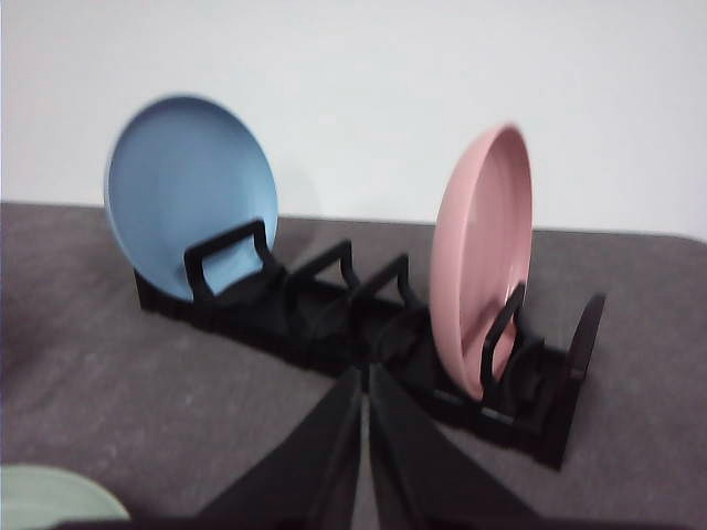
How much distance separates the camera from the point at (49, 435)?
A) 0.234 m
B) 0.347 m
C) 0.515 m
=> B)
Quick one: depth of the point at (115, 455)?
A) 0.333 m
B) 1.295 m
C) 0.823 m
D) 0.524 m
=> A)
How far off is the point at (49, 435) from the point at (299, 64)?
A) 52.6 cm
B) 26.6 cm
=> A)
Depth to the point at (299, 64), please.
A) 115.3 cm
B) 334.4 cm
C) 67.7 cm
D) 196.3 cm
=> C)
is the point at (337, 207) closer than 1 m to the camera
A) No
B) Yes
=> B)
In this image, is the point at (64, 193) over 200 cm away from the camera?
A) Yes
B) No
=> B)
